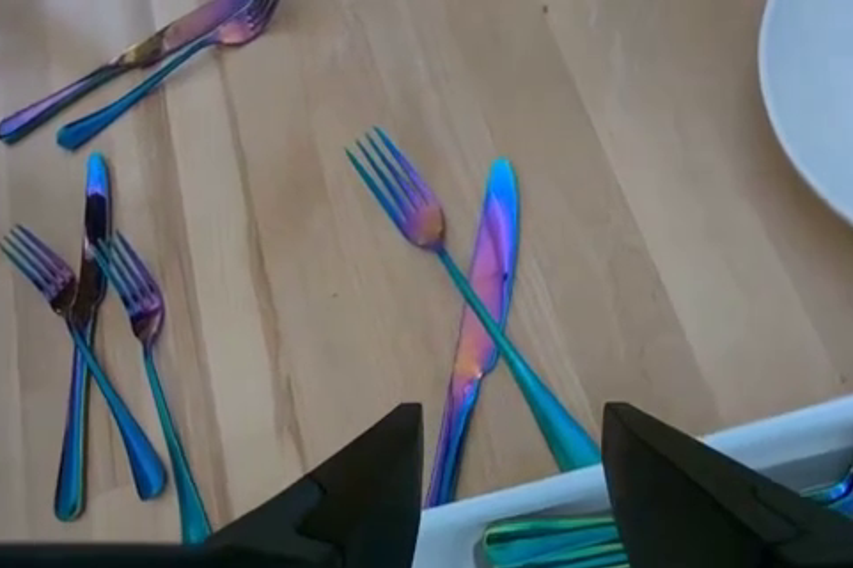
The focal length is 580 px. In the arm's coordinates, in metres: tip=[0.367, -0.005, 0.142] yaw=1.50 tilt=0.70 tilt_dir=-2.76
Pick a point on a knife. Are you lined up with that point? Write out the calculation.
Knife: at (497, 238)
Where the gripper would land if lowered vertically: (610, 452)
Error right in the image ≈ -0.046 m
Error up in the image ≈ 0.101 m
Image right, in the arm's axes = (cos(yaw), sin(yaw)) = (cos(1.50), sin(1.50)) = (0.071, 0.997)
Image up, in the arm's axes = (-sin(yaw), cos(yaw)) = (-0.997, 0.071)
Move = error right × image right + error up × image up = -0.046 × (0.071, 0.997) + 0.101 × (-0.997, 0.071) = (-0.104, -0.039) m
Target = tip + move = (0.367, -0.005) + (-0.104, -0.039) = (0.263, -0.044) m
Distance to move = √((-0.104)² + (-0.039)²) = 0.111 m
Lined up (within 0.02 m)? 0.111 ≥ 0.02, so no
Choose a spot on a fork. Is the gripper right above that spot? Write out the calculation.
Fork: at (43, 267)
Where the gripper would land if lowered vertically: (610, 452)
Error right in the image ≈ -0.350 m
Error up in the image ≈ 0.122 m
Image right, in the arm's axes = (cos(yaw), sin(yaw)) = (cos(1.50), sin(1.50)) = (0.071, 0.997)
Image up, in the arm's axes = (-sin(yaw), cos(yaw)) = (-0.997, 0.071)
Move = error right × image right + error up × image up = -0.350 × (0.071, 0.997) + 0.122 × (-0.997, 0.071) = (-0.146, -0.340) m
Target = tip + move = (0.367, -0.005) + (-0.146, -0.340) = (0.221, -0.345) m
Distance to move = √((-0.146)² + (-0.340)²) = 0.370 m
Lined up (within 0.02 m)? 0.370 ≥ 0.02, so no
